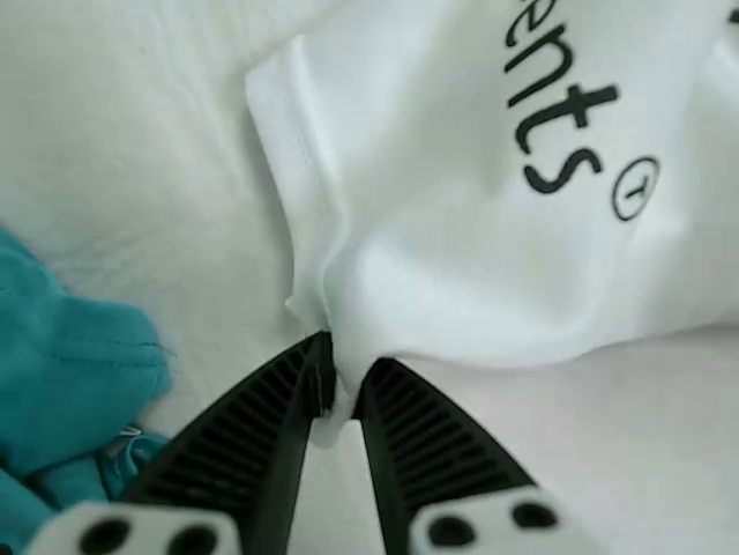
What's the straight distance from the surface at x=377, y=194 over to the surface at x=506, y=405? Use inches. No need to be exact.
3 inches.
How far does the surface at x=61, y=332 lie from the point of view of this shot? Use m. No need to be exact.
0.15 metres.
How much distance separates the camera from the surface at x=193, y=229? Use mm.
164 millimetres.
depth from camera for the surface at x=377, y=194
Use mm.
149 millimetres.
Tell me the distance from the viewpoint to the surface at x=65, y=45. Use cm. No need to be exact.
16 centimetres.
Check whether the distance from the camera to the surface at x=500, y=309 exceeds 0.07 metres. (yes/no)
Yes.
